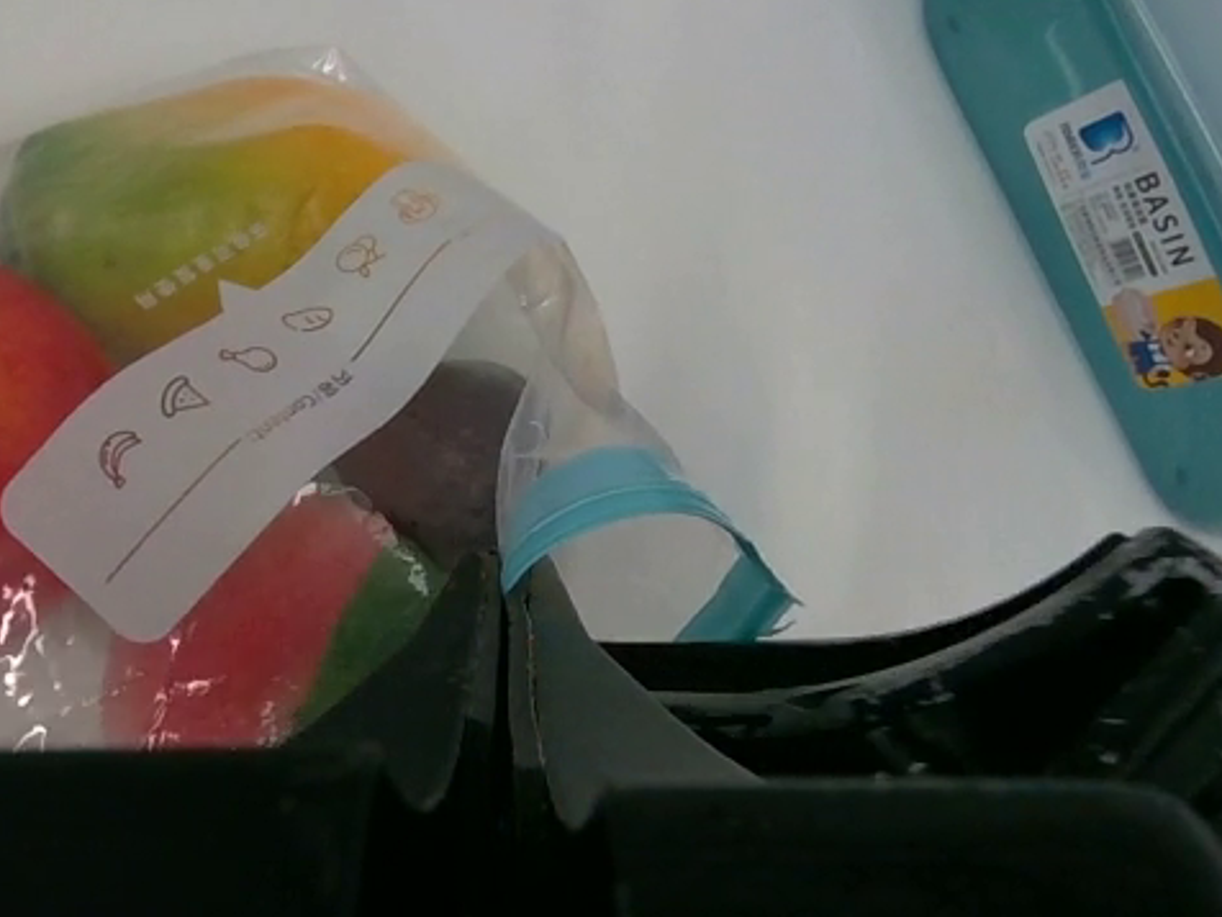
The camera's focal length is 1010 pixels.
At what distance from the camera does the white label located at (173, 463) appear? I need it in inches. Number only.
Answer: 6.0
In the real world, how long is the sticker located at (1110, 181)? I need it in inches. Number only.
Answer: 4.8
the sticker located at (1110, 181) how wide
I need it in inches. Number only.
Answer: 1.7
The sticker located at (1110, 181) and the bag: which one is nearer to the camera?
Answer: bag
